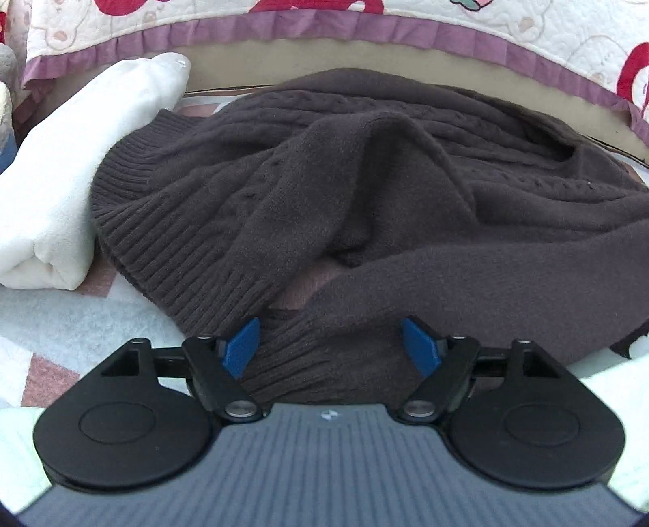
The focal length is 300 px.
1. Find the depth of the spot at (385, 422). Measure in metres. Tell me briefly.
The z-distance from the camera to the spot at (385, 422) is 0.060 metres.
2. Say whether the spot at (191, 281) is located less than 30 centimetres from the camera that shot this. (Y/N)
Y.
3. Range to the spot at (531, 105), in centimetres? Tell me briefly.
The spot at (531, 105) appears at a camera distance of 36.2 centimetres.
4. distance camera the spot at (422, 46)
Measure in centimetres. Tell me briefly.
The estimated depth of the spot at (422, 46) from the camera is 33.5 centimetres.
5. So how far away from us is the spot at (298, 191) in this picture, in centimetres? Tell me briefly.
From the lens, the spot at (298, 191) is about 18.0 centimetres away.
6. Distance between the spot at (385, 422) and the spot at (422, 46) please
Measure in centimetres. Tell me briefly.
The distance of the spot at (385, 422) from the spot at (422, 46) is about 46.6 centimetres.
